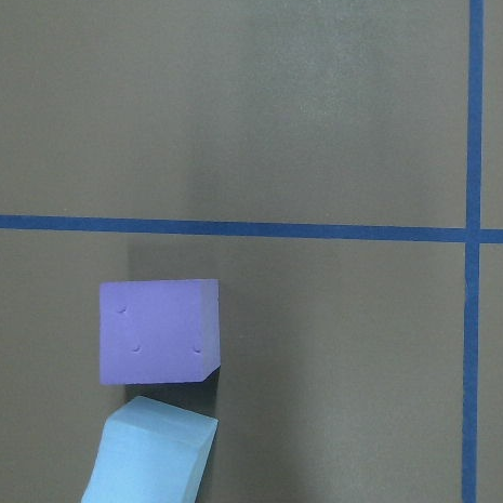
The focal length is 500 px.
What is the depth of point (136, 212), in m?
0.37
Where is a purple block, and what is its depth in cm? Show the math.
Pixel: (158, 325)
Opposite edges: (100, 333), (218, 330)
Size in pixels = sqrt((218 - 100)**2 + (333 - 330)**2) = 118 px
True size ~ 7.5 cm
Distance from the camera = focal length * true size / size in pixels = 500 * 7.5 / 118 = 31.8 cm
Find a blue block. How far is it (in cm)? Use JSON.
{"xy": [154, 451], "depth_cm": 29.5}
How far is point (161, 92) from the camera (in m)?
0.37
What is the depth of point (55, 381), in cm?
35.9
